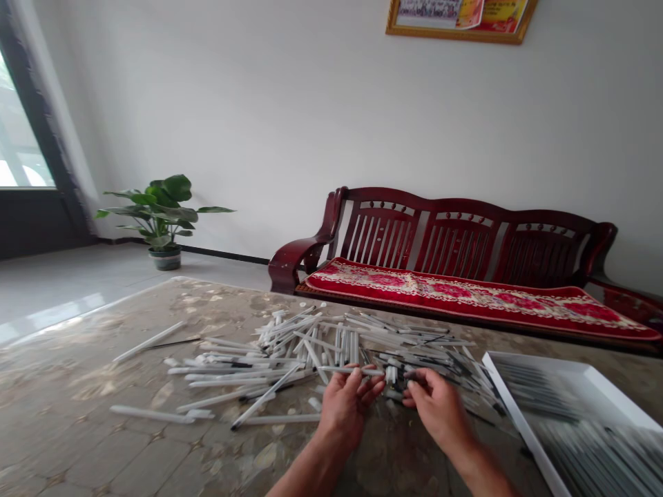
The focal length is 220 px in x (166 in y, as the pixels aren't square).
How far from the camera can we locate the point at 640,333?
0.70 meters

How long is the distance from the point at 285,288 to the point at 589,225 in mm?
1773

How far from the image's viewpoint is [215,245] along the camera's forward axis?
1805 millimetres

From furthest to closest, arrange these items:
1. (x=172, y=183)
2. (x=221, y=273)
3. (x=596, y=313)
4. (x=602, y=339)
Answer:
1. (x=221, y=273)
2. (x=172, y=183)
3. (x=596, y=313)
4. (x=602, y=339)

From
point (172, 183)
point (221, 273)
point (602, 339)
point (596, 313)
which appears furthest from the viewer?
point (221, 273)

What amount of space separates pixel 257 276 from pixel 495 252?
5.883 feet

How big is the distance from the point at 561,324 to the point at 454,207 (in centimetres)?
94.6

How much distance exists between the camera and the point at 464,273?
125.4cm

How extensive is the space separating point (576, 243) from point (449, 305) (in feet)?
3.52

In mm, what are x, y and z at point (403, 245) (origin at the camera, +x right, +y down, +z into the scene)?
(464, -25, 1331)

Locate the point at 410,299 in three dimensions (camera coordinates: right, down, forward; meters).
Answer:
(0.342, 0.297, 0.901)

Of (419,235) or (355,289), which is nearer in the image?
(355,289)

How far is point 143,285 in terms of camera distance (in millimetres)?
1840

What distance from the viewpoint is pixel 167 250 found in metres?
1.82

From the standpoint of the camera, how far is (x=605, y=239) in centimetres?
95.8

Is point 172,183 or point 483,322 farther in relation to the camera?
point 172,183

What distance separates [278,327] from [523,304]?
115.7 cm

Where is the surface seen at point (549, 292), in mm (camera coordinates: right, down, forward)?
(1347, 368, 1100)

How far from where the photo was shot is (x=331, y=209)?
4.520ft

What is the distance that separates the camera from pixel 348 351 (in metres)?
0.49

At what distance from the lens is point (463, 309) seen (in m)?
0.85

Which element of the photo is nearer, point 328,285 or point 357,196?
point 328,285

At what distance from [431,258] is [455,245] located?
0.610ft
